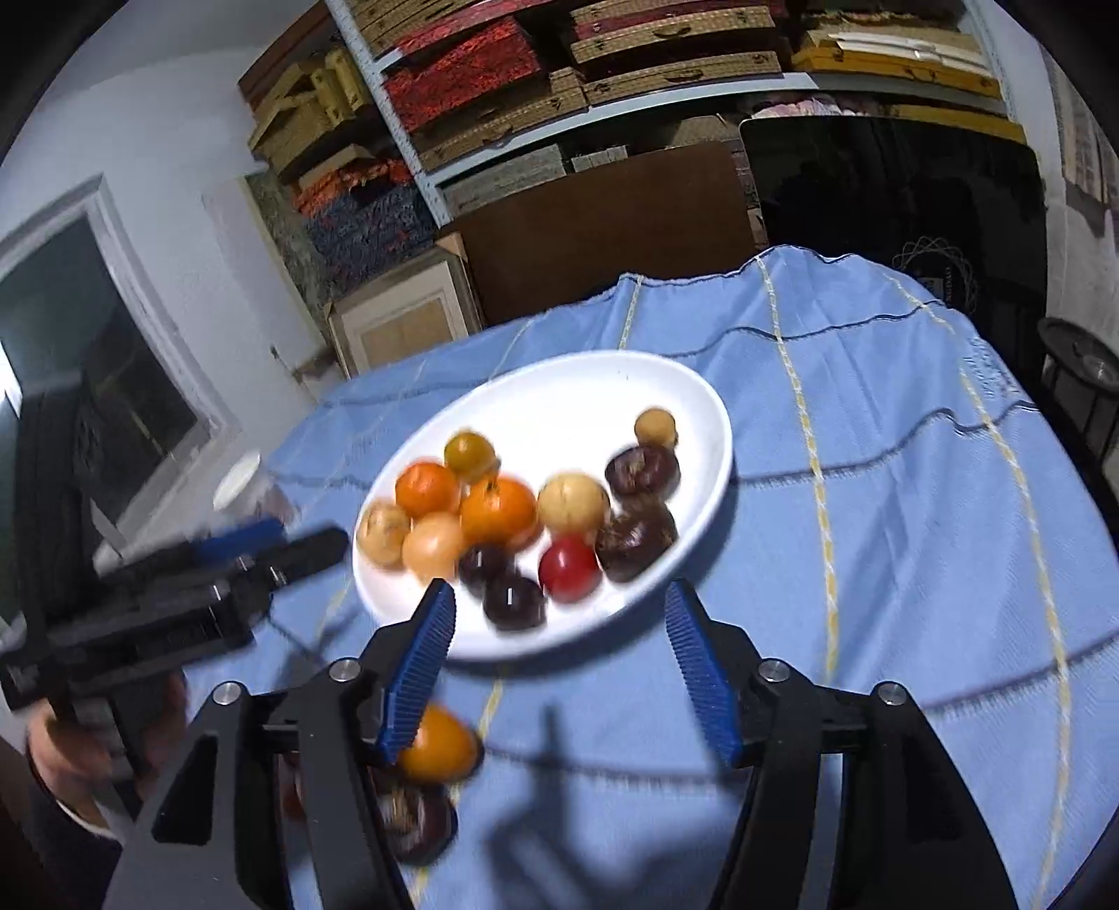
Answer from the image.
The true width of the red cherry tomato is 0.030m.
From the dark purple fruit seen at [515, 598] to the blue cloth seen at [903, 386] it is 0.287m.
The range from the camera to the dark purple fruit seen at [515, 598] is 0.197m.
